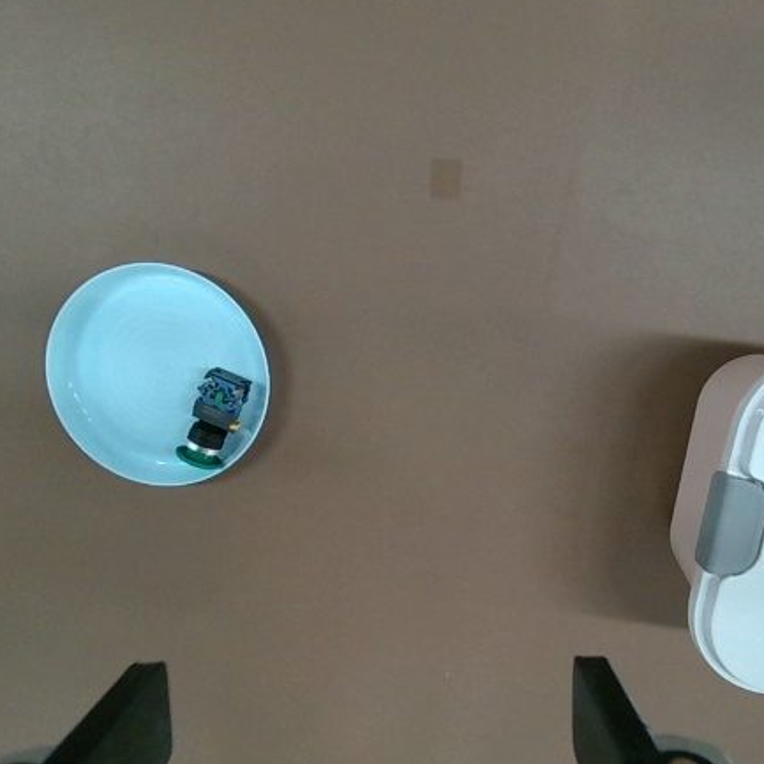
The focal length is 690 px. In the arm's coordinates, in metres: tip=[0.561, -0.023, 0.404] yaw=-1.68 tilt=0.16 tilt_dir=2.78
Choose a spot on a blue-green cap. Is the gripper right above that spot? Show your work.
Blue-green cap: pixel (216, 420)
Going straight down, the gripper lands at: (425, 367)
Offset right in the picture ~ -0.164 m
Offset up in the picture ~ -0.034 m
Picture right, in the arm's axes = (cos(yaw), sin(yaw)) = (cos(-1.68), sin(-1.68)) = (-0.109, -0.994)
Picture up, in the arm's axes = (-sin(yaw), cos(yaw)) = (0.994, -0.109)
Move = offset right * picture right + offset up * picture up = -0.164 * (-0.109, -0.994) + (-0.034) * (0.994, -0.109) = (-0.016, 0.167) m
New position = tip + move = (0.561, -0.023) + (-0.016, 0.167) = (0.545, 0.144) m
Length of the move = sqrt((-0.016)**2 + 0.167**2) = 0.168 m
Lined up (within 0.02 m)? 0.168 >= 0.02, so no
